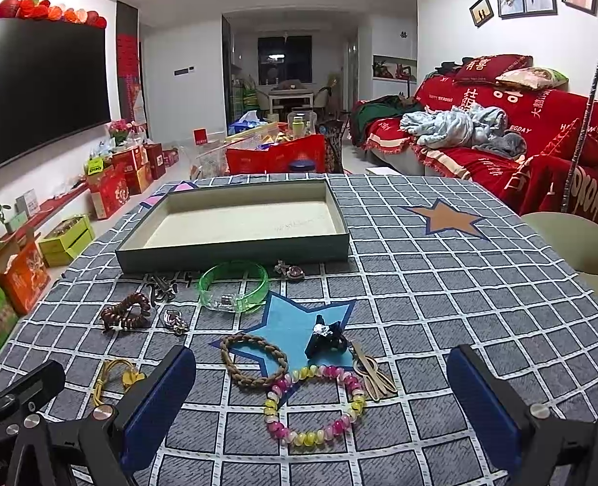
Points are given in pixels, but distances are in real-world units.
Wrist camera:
**Question:** I want to know how far point (479, 292) is from point (106, 209). A rough figure will do. Answer in a sentence.
**Answer:** I'd say 244 centimeters.

**Question:** I want to know how far point (373, 80) is from point (544, 318). A rough figure will do. Answer in a sentence.
**Answer:** I'd say 494 centimeters.

**Question:** I want to know how far point (93, 177) is from point (406, 468). A rough figure will do. Answer in a sentence.
**Answer:** I'd say 263 centimeters.

**Question:** What distance separates point (406, 468) from the camera? A rough figure will do. Answer in a sentence.
**Answer:** The depth is 13 centimeters.

**Question:** Does point (373, 80) appear deeper in the image than point (93, 177)?
**Answer:** yep

**Question:** How far is point (106, 209) from where the picture was taken? A rough figure will do. Answer in a sentence.
**Answer:** The camera is 198 centimeters from point (106, 209).

**Question:** Check whether point (479, 292) lies at a greater depth than point (437, 435).
**Answer:** yep

